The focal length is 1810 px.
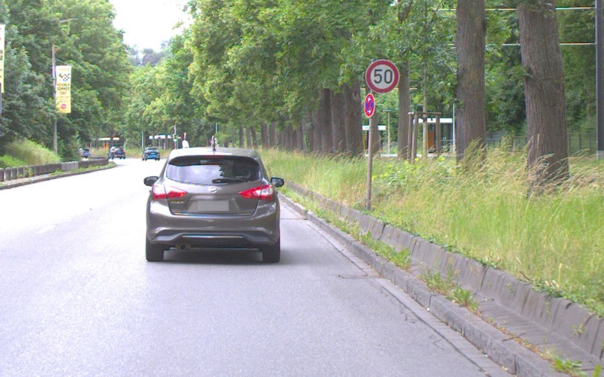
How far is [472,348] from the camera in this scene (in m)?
14.1

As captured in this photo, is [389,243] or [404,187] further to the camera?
[404,187]

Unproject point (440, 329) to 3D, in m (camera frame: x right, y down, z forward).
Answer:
(1.19, 1.20, 15.56)

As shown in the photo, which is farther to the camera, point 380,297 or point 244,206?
point 244,206

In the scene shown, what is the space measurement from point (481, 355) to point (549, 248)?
239cm

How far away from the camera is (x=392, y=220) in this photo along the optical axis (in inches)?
1113

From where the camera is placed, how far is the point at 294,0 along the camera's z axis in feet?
174

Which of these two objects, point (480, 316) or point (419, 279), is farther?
point (419, 279)

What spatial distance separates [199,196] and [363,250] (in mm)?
4670

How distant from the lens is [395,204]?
102ft

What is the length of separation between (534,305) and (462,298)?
2.23 m

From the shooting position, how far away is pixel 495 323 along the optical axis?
14578 mm

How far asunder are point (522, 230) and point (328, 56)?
41.3 metres

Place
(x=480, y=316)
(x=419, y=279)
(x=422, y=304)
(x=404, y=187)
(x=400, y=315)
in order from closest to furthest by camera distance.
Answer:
(x=480, y=316), (x=400, y=315), (x=422, y=304), (x=419, y=279), (x=404, y=187)

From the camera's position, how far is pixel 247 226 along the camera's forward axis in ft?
74.0

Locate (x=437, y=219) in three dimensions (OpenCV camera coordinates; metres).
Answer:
(1.89, 0.44, 25.35)

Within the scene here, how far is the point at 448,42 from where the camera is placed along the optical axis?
40583 millimetres

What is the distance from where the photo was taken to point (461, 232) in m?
23.2

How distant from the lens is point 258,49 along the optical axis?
58.0 meters

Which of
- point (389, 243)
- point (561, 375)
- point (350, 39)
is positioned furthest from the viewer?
point (350, 39)

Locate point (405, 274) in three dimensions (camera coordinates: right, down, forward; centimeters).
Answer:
(120, 98, 2104)

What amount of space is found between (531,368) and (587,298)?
1.64 m

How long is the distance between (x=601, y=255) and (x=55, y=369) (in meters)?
5.76
